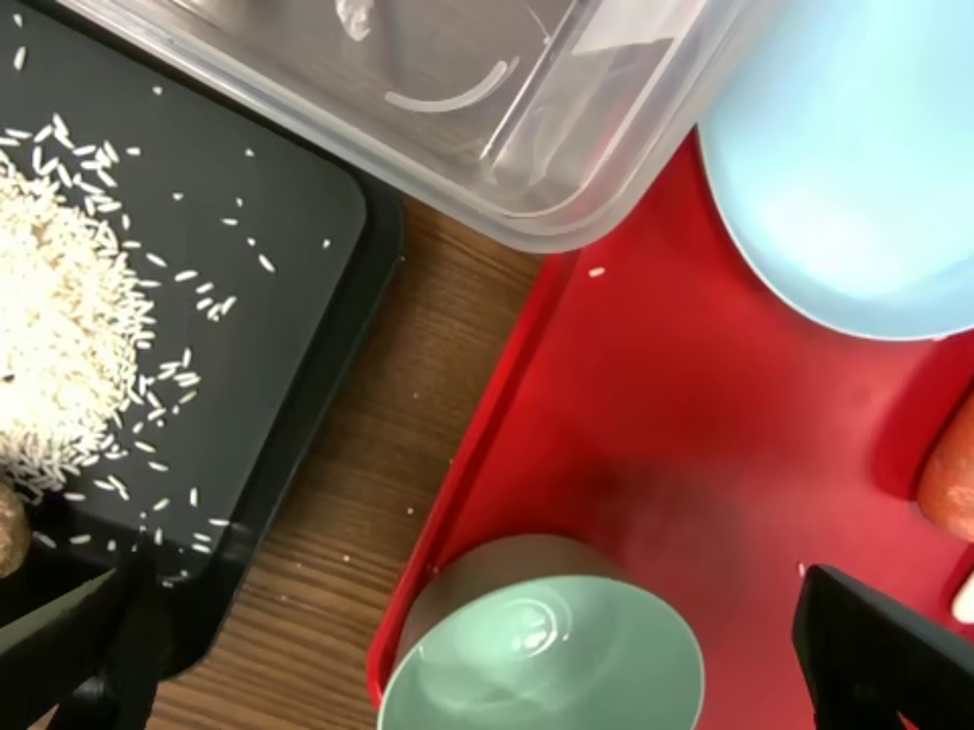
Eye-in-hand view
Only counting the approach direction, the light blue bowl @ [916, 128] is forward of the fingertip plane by 175 mm.
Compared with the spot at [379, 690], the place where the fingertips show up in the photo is higher.
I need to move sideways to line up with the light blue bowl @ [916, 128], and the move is 154 mm to the right.
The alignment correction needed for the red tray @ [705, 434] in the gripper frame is 89 mm to the right and 67 mm down.
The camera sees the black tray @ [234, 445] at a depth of 231 mm.
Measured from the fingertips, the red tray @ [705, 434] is 189 mm away.
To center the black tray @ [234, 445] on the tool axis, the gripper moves 87 mm to the left and 54 mm down.
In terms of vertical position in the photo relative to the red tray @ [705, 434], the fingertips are further down.
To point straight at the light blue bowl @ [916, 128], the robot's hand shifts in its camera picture up.
